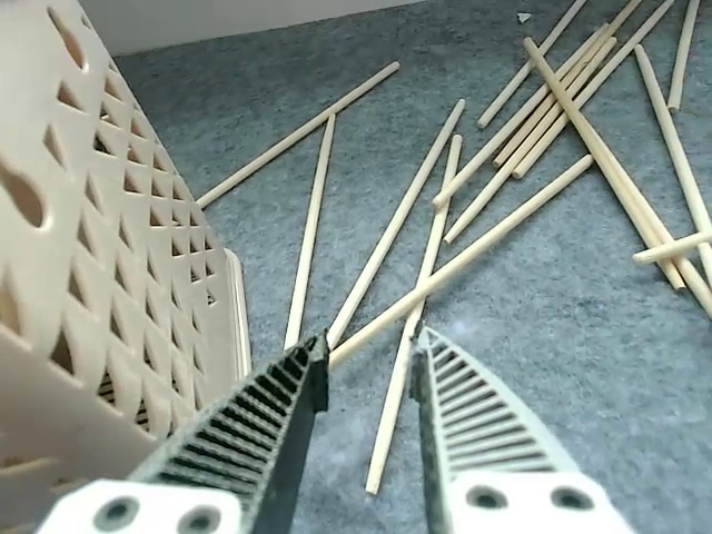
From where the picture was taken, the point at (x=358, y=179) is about 0.28m away.
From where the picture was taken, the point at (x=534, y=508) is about 0.07m away.
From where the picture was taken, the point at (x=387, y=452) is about 0.19m away.
